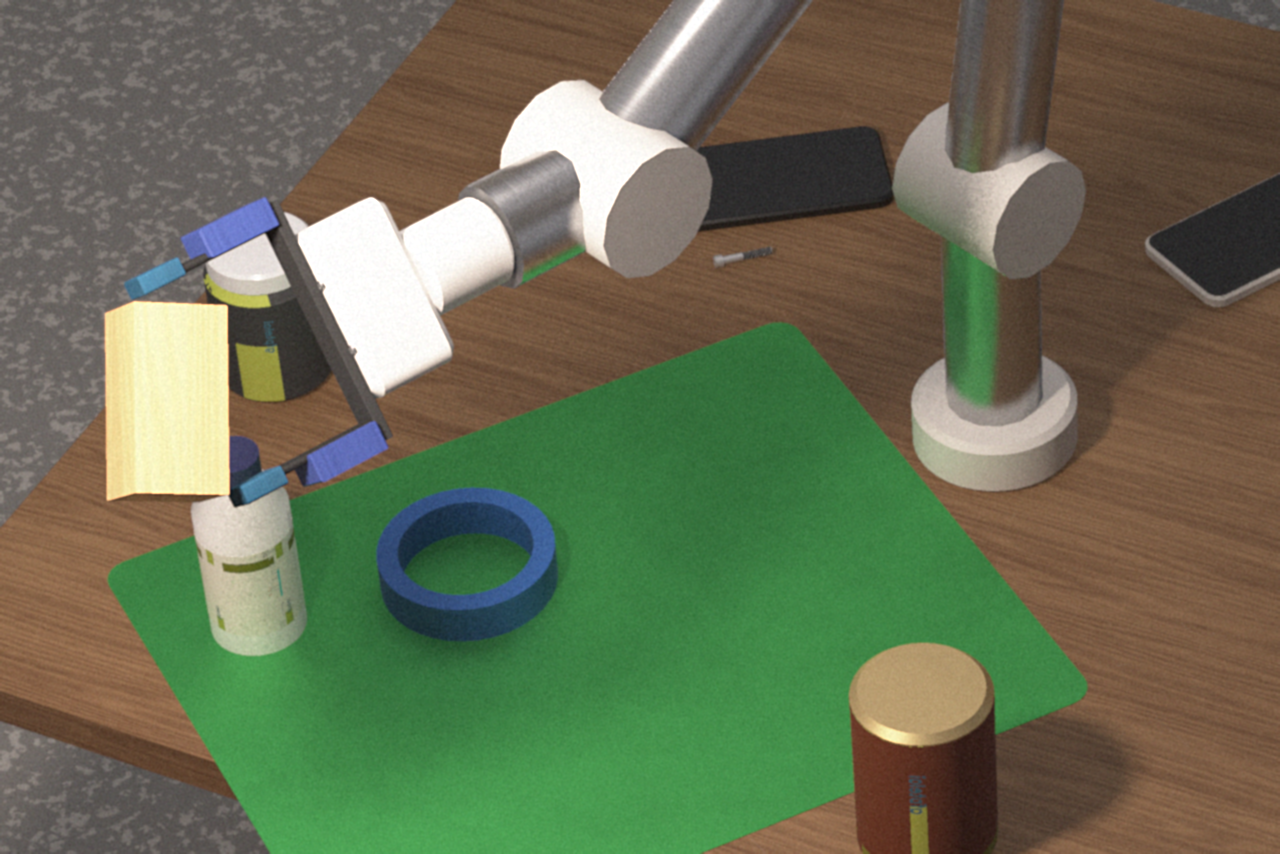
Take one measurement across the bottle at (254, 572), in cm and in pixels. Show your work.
Actual span ≈ 5.2 cm
Endpoints: (203, 581), (298, 566)
Span in pixels = √((298 − 203)² + (581 − 566)²) = 96 px
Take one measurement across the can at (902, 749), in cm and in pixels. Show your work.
Actual span ≈ 7.3 cm
Endpoints: (852, 751), (995, 747)
Span in pixels = √((995 − 852)² + (751 − 747)²) = 143 px
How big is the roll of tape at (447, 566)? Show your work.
Actual span ≈ 9.8 cm
Endpoints: (379, 575), (555, 553)
Span in pixels = √((555 − 379)² + (575 − 553)²) = 177 px
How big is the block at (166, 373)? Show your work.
Actual span ≈ 9.2 cm
Endpoints: (166, 303), (168, 501)
Span in pixels = √((168 − 166)² + (501 − 303)²) = 198 px
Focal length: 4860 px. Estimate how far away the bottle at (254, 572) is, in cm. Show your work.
Distance from the camera = focal length × actual span ÷ span in pixels = 4860 × 5.2 ÷ 96 = 263.2 cm
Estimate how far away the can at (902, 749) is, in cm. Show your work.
Distance from the camera = focal length × actual span ÷ span in pixels = 4860 × 7.3 ÷ 143 = 248.1 cm
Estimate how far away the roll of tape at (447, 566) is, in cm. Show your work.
Distance from the camera = focal length × actual span ÷ span in pixels = 4860 × 9.8 ÷ 177 = 269.1 cm
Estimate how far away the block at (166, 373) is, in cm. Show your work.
Distance from the camera = focal length × actual span ÷ span in pixels = 4860 × 9.2 ÷ 198 = 225.8 cm
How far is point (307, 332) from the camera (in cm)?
281.4
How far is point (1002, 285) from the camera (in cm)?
266.5
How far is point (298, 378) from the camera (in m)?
2.83
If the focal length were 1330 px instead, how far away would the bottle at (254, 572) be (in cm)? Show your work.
Distance from the camera = focal length × actual span ÷ span in pixels = 1330 × 5.2 ÷ 96 = 72.0 cm
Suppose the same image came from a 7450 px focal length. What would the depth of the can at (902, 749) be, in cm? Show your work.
Distance from the camera = focal length × actual span ÷ span in pixels = 7450 × 7.3 ÷ 143 = 380.3 cm
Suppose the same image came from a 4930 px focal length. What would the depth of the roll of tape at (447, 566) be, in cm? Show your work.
Distance from the camera = focal length × actual span ÷ span in pixels = 4930 × 9.8 ÷ 177 = 273.0 cm
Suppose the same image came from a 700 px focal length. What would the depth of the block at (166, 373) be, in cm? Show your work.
Distance from the camera = focal length × actual span ÷ span in pixels = 700 × 9.2 ÷ 198 = 32.5 cm
